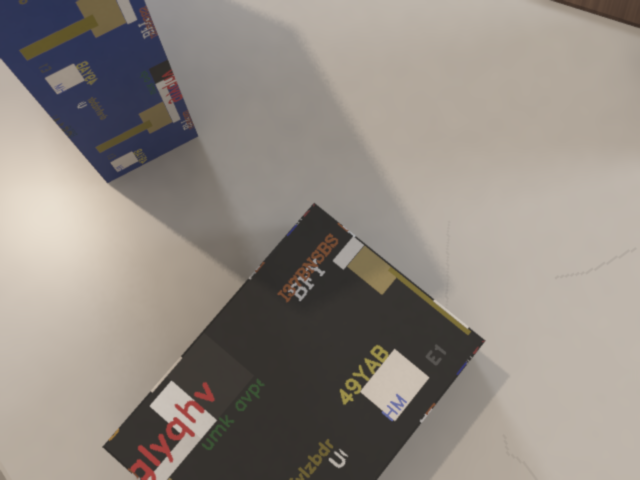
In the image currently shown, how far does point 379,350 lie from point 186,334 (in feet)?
0.210

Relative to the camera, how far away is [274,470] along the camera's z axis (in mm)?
214

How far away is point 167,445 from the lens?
21.5cm

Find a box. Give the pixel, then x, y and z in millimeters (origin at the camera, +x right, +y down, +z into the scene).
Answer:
(301, 371), at (-5, 36, 220)

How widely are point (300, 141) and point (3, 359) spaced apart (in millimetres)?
116

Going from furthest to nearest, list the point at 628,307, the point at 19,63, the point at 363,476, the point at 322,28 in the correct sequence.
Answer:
1. the point at 322,28
2. the point at 628,307
3. the point at 363,476
4. the point at 19,63

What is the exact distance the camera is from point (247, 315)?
22.3 cm

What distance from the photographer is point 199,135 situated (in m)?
0.263

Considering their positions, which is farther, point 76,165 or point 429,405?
point 76,165

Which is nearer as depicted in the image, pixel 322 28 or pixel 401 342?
pixel 401 342

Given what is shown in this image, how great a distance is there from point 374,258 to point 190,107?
0.281 feet

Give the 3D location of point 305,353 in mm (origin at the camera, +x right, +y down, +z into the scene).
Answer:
(-4, 32, 221)

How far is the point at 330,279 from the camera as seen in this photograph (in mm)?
226

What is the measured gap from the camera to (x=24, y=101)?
0.869 feet

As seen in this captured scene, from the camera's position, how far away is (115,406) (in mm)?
243

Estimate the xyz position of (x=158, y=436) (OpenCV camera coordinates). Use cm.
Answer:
(-4.4, 5.3, 21.6)

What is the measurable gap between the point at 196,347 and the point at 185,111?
72 millimetres

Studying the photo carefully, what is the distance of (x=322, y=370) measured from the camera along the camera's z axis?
22.0 centimetres
